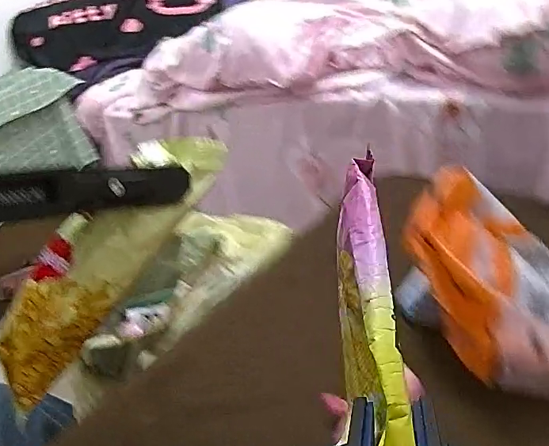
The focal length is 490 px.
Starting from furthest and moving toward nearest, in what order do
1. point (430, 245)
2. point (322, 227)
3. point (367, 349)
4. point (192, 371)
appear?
point (322, 227), point (192, 371), point (430, 245), point (367, 349)

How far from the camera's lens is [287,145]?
2.772 ft

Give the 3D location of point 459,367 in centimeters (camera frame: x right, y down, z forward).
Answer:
(11.0, 8.7, 27.2)

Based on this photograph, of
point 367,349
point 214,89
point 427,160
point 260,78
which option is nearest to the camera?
point 367,349

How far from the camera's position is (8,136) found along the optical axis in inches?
60.97

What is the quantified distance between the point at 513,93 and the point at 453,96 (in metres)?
0.080

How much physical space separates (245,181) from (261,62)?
0.294 m

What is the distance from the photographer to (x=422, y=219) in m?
0.295

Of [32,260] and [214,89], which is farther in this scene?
[32,260]

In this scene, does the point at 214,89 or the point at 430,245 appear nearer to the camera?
the point at 430,245

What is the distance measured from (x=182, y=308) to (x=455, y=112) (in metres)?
0.386

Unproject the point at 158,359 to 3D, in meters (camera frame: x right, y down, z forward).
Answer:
(-0.087, 0.094, 0.340)

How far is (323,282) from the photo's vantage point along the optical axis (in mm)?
379

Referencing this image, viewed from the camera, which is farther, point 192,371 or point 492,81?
point 492,81

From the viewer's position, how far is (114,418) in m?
0.296

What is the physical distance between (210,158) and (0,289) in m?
2.033

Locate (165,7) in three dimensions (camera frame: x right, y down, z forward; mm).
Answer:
(-533, -969, 2039)

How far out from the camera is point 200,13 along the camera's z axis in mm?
2123

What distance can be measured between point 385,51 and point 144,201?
602mm

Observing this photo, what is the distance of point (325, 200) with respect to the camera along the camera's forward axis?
82.6 cm

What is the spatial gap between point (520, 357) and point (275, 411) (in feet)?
0.470

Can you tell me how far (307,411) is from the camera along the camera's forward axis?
0.269m

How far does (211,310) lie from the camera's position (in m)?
0.378
